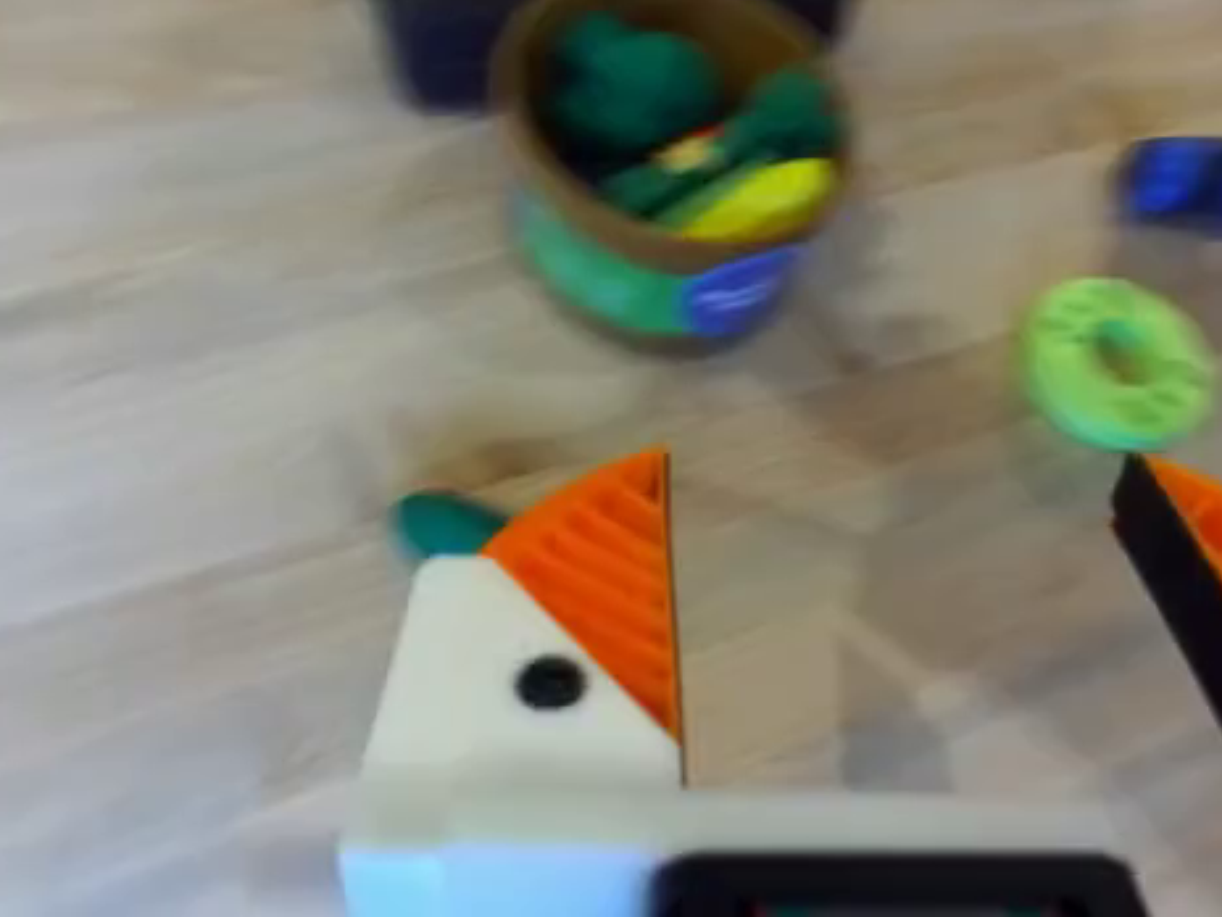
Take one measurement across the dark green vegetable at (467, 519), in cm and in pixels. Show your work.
Actual span ≈ 4.0 cm
Edges: (397, 529), (506, 514)
Apparent span = √((506 − 397)² + (529 − 514)²) = 110 px
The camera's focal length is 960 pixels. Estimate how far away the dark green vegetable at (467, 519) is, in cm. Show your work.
Distance = focal length × actual span / apparent span = 960 × 4.0 / 110 = 34.9 cm
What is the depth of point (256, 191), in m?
0.429
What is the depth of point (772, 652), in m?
0.383
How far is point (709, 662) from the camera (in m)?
0.376
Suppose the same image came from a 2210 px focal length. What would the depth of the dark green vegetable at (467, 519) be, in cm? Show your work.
Distance = focal length × actual span / apparent span = 2210 × 4.0 / 110 = 80.4 cm
